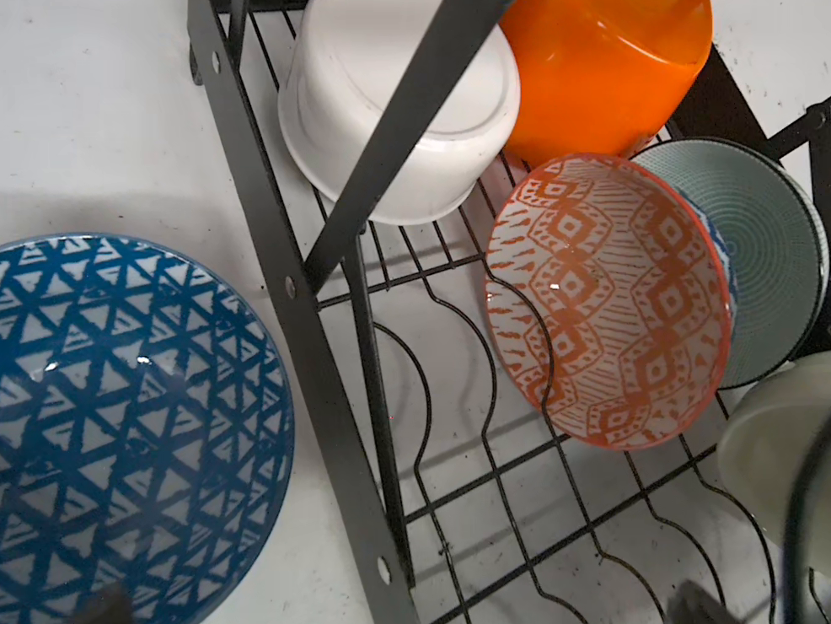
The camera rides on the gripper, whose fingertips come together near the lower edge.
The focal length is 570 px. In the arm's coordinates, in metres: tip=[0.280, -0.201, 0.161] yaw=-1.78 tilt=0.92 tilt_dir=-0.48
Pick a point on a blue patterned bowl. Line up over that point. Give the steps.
Blue patterned bowl: pixel (60, 427)
Where the gripper would land: (262, 576)
Offset right in the image: about -0.077 m
Offset up in the image: about 0.047 m
Image right, in the arm's axes = (cos(yaw), sin(yaw)) = (cos(-1.78), sin(-1.78)) = (-0.208, -0.978)
Image up, in the arm's axes = (-sin(yaw), cos(yaw)) = (0.978, -0.208)
Move = offset right * image right + offset up * image up = -0.077 * (-0.208, -0.978) + 0.047 * (0.978, -0.208) = (0.062, 0.066) m
Goal = tip + move = (0.280, -0.201) + (0.062, 0.066) = (0.342, -0.135) m
Length of the move = sqrt(0.062^2 + 0.066^2) = 0.091 m
Lined up already (within 0.02 m)? 0.091 >= 0.02, so no
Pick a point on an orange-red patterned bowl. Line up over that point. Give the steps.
Orange-red patterned bowl: pixel (605, 280)
Where the gripper would land: (262, 576)
Offset right in the image: about 0.144 m
Offset up in the image: about 0.118 m
Image right, in the arm's axes = (cos(yaw), sin(yaw)) = (cos(-1.78), sin(-1.78)) = (-0.208, -0.978)
Image up, in the arm's axes = (-sin(yaw), cos(yaw)) = (0.978, -0.208)
Move = offset right * image right + offset up * image up = 0.144 * (-0.208, -0.978) + 0.118 * (0.978, -0.208) = (0.085, -0.165) m
Goal = tip + move = (0.280, -0.201) + (0.085, -0.165) = (0.365, -0.366) m
Length of the move = sqrt(0.085^2 + (-0.165)^2) = 0.186 m
Lined up already (within 0.02 m)? 0.186 >= 0.02, so no
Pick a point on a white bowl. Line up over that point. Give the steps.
White bowl: pixel (369, 9)
Where the gripper would land: (262, 576)
Offset right in the image: about 0.016 m
Offset up in the image: about 0.206 m
Image right, in the arm's axes = (cos(yaw), sin(yaw)) = (cos(-1.78), sin(-1.78)) = (-0.208, -0.978)
Image up, in the arm's axes = (-sin(yaw), cos(yaw)) = (0.978, -0.208)
Move = offset right * image right + offset up * image up = 0.016 * (-0.208, -0.978) + 0.206 * (0.978, -0.208) = (0.198, -0.058) m
Goal = tip + move = (0.280, -0.201) + (0.198, -0.058) = (0.478, -0.259) m
Length of the move = sqrt(0.198^2 + (-0.058)^2) = 0.206 m
Lined up already (within 0.02 m)? 0.206 >= 0.02, so no
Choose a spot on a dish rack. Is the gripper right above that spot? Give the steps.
Dish rack: pixel (527, 543)
Where the gripper would land: (262, 576)
Offset right in the image: about 0.120 m
Offset up in the image: about 0.011 m
Image right, in the arm's axes = (cos(yaw), sin(yaw)) = (cos(-1.78), sin(-1.78)) = (-0.208, -0.978)
Image up, in the arm's axes = (-sin(yaw), cos(yaw)) = (0.978, -0.208)
Move = offset right * image right + offset up * image up = 0.120 * (-0.208, -0.978) + 0.011 * (0.978, -0.208) = (-0.014, -0.120) m
Goal = tip + move = (0.280, -0.201) + (-0.014, -0.120) = (0.266, -0.321) m
Length of the move = sqrt((-0.014)^2 + (-0.120)^2) = 0.121 m
Lined up (within 0.02 m)? 0.121 >= 0.02, so no
